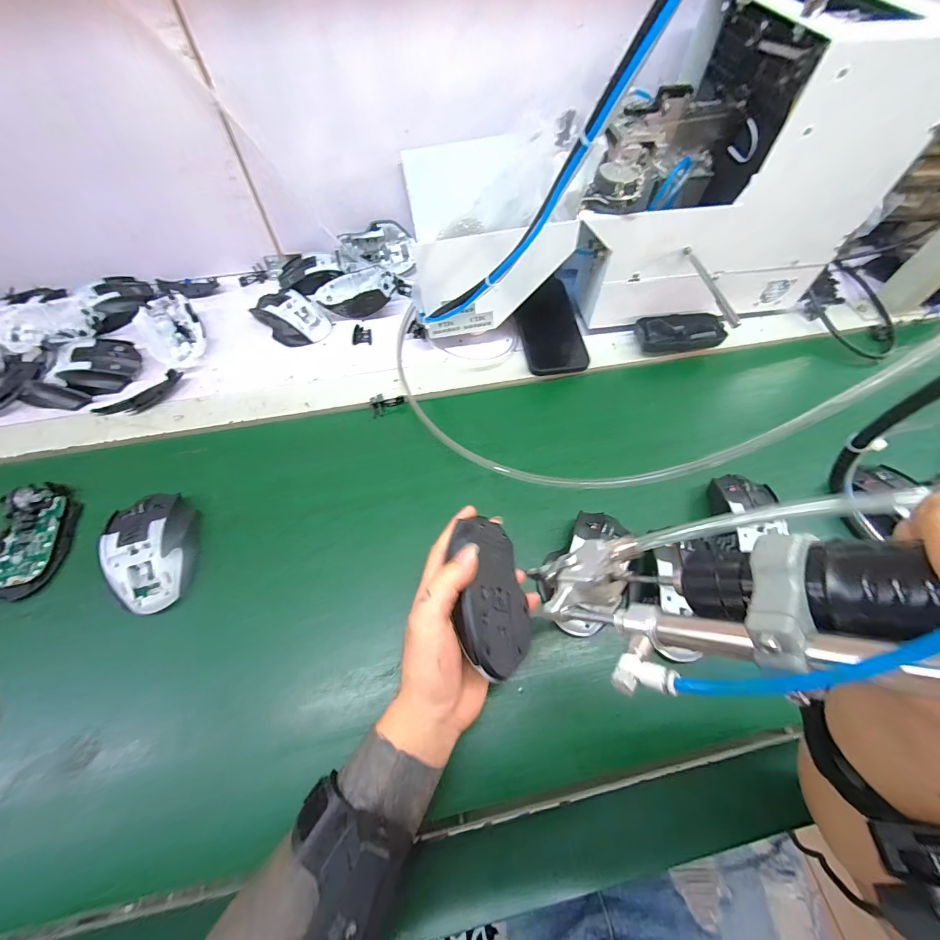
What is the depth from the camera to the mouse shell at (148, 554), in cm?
38.2
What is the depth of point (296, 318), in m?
0.53
